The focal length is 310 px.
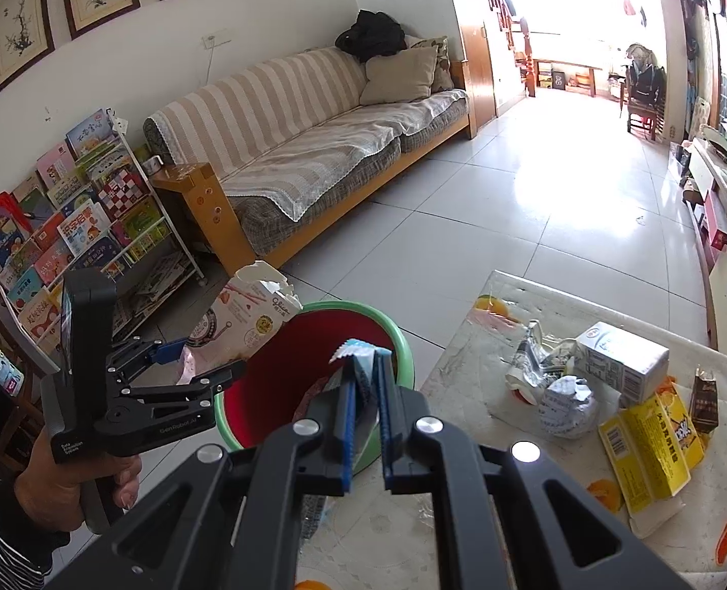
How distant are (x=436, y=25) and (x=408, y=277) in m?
1.843

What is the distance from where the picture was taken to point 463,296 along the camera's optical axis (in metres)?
0.990

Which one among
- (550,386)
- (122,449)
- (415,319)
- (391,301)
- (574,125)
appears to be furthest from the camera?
(574,125)

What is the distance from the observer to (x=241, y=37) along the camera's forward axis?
1.248m

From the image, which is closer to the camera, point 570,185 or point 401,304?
point 401,304

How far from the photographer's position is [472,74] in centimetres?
173.8

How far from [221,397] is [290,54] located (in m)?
2.051

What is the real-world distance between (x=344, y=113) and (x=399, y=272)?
1.169 metres

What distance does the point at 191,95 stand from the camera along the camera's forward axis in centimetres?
108.5

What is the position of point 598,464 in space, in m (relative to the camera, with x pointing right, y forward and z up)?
(0.235, 0.212, -0.173)

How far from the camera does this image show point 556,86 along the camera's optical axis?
3.018 m

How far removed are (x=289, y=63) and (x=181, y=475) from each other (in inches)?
72.98

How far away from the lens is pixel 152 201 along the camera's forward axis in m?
1.065

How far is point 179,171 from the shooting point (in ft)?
2.814

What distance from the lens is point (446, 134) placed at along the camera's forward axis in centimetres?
165.6

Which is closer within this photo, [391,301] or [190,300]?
[391,301]

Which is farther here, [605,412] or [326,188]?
[326,188]

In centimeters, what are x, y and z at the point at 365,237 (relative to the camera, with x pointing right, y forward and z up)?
(0.8, 134.6, 25.0)

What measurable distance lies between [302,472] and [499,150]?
2.141 m

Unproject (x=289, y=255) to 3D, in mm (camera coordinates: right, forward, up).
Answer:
(-278, 1141, 146)

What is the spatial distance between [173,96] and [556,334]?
1.827 meters

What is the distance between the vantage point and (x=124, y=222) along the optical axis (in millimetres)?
997

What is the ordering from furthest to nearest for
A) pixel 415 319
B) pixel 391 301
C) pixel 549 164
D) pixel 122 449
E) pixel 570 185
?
pixel 549 164, pixel 570 185, pixel 391 301, pixel 415 319, pixel 122 449
